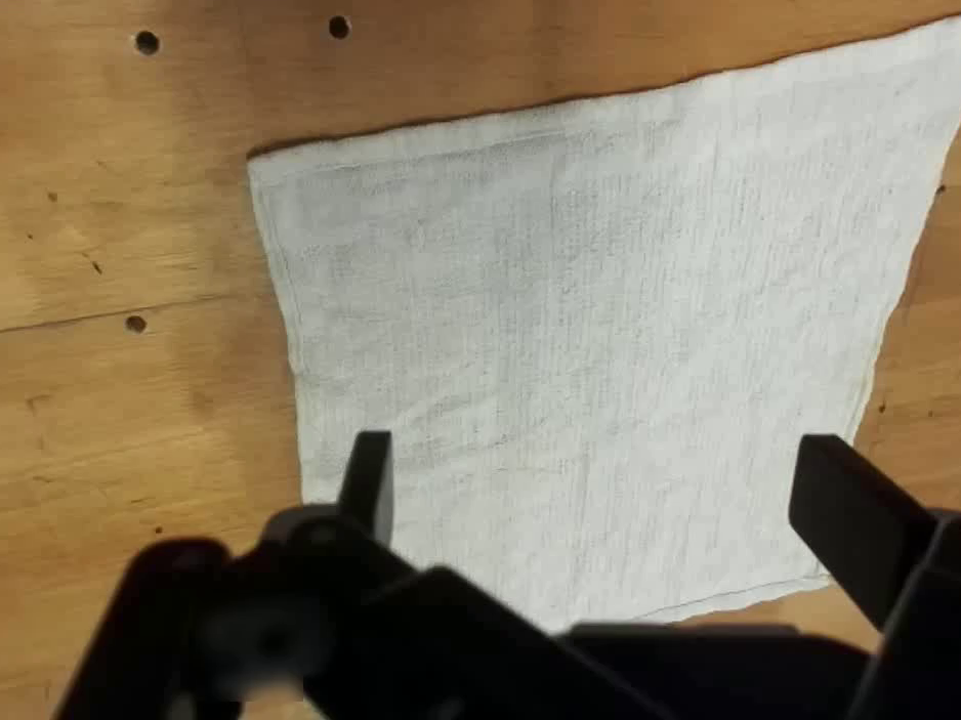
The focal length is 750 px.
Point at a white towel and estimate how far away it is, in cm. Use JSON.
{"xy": [589, 278], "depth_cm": 41.1}
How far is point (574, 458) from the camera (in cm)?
47.3
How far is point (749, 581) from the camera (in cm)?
56.8
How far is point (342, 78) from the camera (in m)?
0.335
